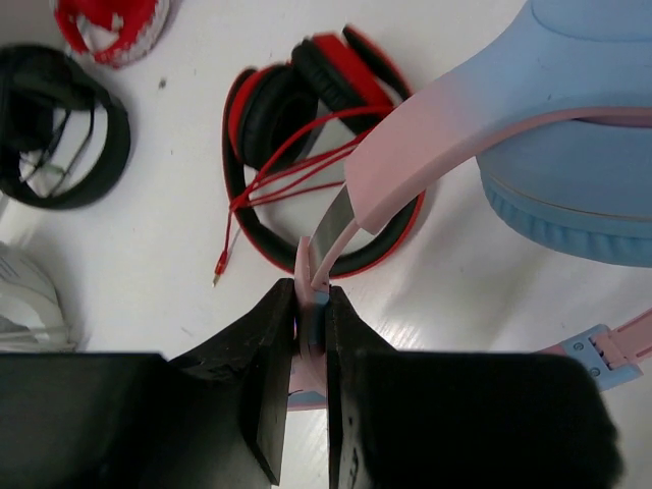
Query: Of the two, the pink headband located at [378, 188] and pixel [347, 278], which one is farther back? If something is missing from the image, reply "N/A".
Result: pixel [347, 278]
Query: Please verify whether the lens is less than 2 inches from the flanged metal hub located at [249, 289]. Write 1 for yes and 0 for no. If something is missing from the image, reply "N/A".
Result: N/A
